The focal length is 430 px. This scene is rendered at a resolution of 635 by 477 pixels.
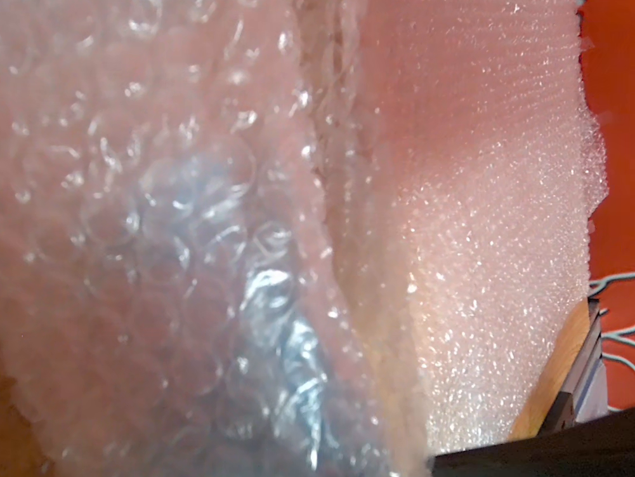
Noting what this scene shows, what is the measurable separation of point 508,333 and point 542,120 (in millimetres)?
187

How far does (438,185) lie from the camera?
0.257 meters

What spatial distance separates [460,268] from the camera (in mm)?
276

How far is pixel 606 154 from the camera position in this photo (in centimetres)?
62.2

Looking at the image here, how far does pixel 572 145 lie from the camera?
20.05 inches

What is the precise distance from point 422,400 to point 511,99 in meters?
0.224

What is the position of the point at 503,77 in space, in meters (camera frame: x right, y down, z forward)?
(0.124, -0.103, 0.342)

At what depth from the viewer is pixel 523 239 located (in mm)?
361

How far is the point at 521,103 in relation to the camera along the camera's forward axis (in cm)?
37.0

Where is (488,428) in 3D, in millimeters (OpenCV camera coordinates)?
(107, 116, 293)

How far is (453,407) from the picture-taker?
25.9cm

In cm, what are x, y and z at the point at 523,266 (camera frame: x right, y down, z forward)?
(14.8, 2.2, 35.7)

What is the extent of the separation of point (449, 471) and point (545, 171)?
1.124 feet

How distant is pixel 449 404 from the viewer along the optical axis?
256 mm

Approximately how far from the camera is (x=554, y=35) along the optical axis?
1.550 ft
